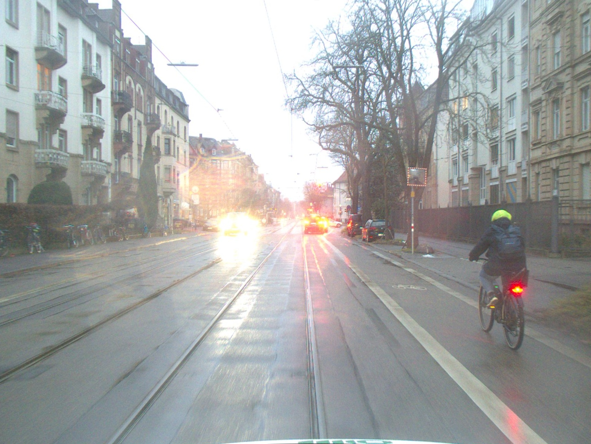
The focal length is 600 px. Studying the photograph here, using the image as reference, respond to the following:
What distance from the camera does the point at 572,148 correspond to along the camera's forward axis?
32313mm

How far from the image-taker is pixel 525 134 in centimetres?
4013

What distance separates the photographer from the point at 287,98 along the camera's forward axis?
42659mm

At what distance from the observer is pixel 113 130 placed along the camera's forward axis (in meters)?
54.4

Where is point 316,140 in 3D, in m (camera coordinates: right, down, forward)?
(1.75, -6.39, 49.35)

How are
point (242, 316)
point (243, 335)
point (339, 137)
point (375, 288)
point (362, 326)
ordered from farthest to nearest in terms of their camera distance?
point (339, 137) → point (375, 288) → point (242, 316) → point (362, 326) → point (243, 335)

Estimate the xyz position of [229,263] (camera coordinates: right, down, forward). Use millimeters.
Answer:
(-2174, 1304, 19765)

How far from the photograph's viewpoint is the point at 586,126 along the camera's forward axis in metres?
31.7

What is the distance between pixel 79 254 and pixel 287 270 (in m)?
11.8

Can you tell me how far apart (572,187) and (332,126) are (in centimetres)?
1840

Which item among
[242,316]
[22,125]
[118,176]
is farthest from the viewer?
[118,176]

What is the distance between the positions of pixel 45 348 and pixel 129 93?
55.4 metres

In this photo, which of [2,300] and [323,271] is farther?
[323,271]

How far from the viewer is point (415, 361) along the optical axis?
6393 millimetres

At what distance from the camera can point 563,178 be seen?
1318 inches

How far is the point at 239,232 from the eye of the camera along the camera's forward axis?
51.6 m

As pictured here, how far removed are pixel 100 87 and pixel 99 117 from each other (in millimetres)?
2944

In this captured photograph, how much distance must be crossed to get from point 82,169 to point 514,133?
31854 millimetres

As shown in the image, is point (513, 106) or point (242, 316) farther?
point (513, 106)

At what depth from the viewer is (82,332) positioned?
27.1 feet

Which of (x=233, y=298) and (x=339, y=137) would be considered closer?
(x=233, y=298)

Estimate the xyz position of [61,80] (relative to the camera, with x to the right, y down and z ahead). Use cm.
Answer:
(-1664, -959, 4289)

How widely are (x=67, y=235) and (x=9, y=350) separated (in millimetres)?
22717
